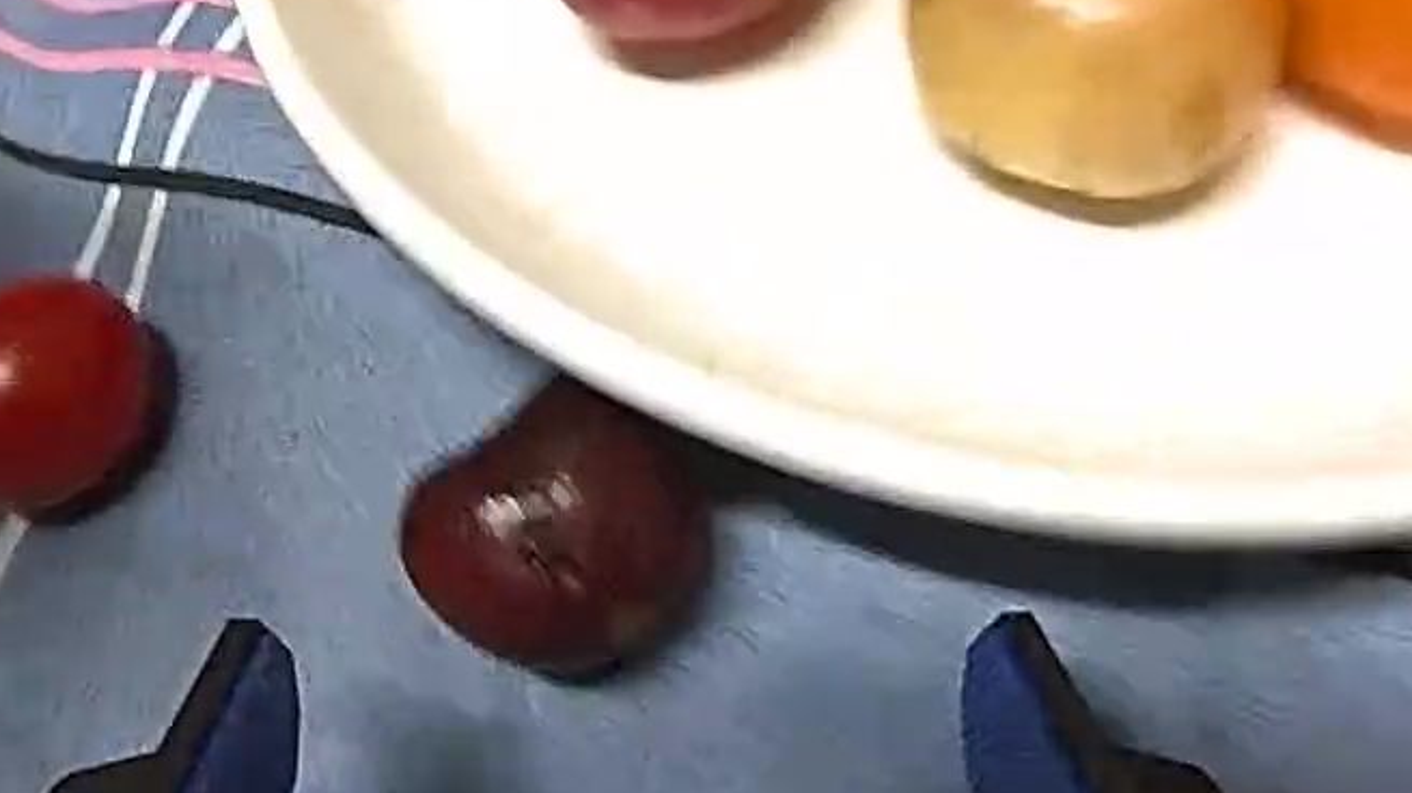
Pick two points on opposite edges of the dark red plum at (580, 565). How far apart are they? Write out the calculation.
Actual span ≈ 2.9 cm
Edge pixels: (486, 436), (649, 658)
Span in pixels = √((649 - 486)² + (658 - 436)²) = 275 px
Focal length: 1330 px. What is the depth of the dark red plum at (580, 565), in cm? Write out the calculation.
Distance = focal length × actual span / span in pixels = 1330 × 2.9 / 275 = 14.0 cm
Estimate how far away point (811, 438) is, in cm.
11.5
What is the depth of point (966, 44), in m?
0.144
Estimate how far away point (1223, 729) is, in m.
0.123
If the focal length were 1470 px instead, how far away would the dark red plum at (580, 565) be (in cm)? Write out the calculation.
Distance = focal length × actual span / span in pixels = 1470 × 2.9 / 275 = 15.5 cm
